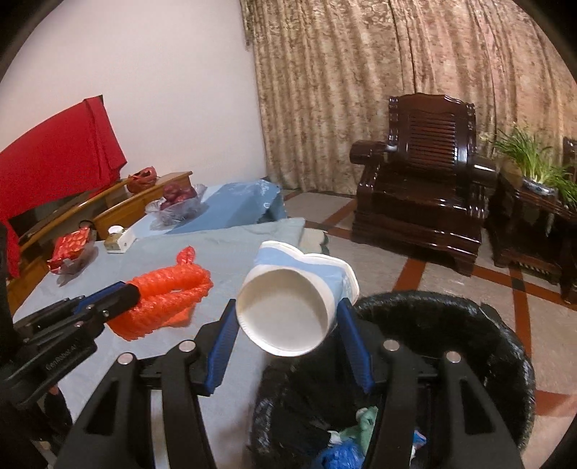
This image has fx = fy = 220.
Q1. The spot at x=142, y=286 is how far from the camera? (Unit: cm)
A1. 14.8 centimetres.

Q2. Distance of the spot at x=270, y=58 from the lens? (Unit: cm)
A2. 183.2 centimetres.

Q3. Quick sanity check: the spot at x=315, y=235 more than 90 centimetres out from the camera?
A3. No.

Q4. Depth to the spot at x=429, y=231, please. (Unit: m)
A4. 1.008 metres.

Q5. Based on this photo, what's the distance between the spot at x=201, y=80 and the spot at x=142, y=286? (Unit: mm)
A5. 2338 millimetres.

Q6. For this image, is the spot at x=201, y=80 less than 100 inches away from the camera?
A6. Yes.

